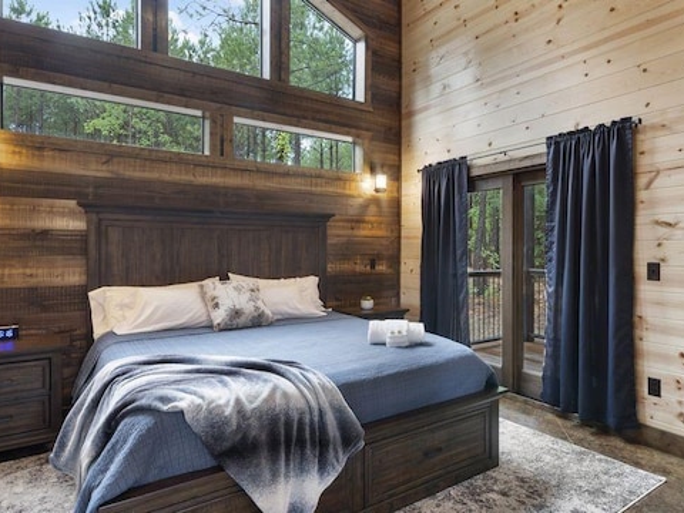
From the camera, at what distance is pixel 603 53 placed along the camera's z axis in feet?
10.7

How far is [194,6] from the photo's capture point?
13.7 feet

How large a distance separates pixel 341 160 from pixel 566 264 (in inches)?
99.6

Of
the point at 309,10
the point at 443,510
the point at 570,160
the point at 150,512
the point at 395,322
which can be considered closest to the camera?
the point at 150,512

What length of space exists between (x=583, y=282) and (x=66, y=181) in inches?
151

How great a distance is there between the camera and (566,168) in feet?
11.3

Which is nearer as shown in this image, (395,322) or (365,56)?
(395,322)

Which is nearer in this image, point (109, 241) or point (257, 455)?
point (257, 455)

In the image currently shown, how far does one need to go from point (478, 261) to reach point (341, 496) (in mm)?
2881

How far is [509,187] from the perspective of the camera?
4.08 metres

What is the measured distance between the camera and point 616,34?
3201 millimetres

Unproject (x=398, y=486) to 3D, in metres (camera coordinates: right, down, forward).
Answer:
(0.29, 1.16, 2.36)

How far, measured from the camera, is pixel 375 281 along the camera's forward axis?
16.8 ft

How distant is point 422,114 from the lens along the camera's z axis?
4983 mm

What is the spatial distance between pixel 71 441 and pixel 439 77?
4292 millimetres

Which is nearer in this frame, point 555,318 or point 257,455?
point 257,455

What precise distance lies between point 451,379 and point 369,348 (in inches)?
19.5

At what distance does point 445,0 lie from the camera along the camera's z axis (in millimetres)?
4674

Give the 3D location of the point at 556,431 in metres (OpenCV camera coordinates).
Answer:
(1.55, 1.26, 3.28)

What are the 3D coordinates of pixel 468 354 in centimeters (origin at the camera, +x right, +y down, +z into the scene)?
(75, 58, 273)

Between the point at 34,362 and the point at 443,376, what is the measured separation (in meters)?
2.49

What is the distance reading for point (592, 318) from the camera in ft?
10.7

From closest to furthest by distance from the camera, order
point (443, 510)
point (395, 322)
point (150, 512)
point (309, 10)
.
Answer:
point (150, 512)
point (443, 510)
point (395, 322)
point (309, 10)
